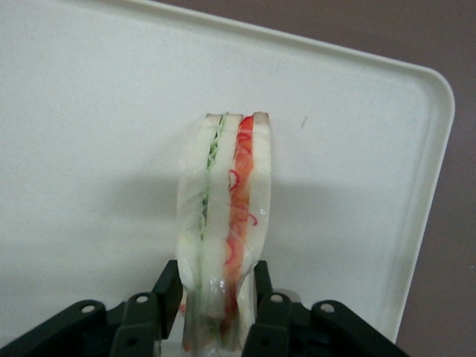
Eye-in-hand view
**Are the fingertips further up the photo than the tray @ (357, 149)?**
No.

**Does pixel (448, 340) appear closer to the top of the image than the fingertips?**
No.

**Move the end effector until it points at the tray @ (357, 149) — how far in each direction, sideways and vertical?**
0.105 m right / 0.067 m up.

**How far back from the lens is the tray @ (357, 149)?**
0.227 m.

